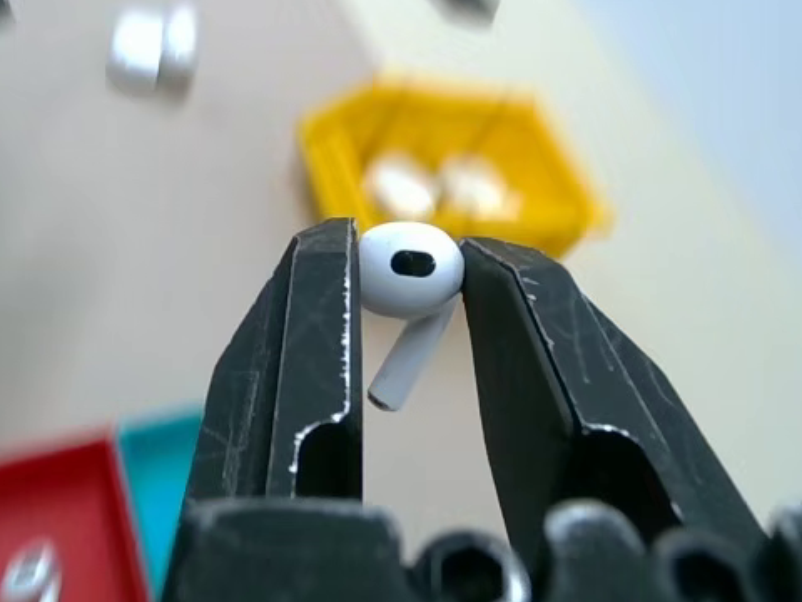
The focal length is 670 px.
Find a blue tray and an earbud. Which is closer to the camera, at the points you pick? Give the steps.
Blue tray: pixel (156, 445), depth ≈ 26.9 cm
Earbud: pixel (411, 268), depth ≈ 9.6 cm
Depths: 9.6 < 26.9
Closer: earbud
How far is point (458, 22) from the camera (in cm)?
65.6
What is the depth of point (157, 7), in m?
0.456
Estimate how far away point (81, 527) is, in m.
0.242
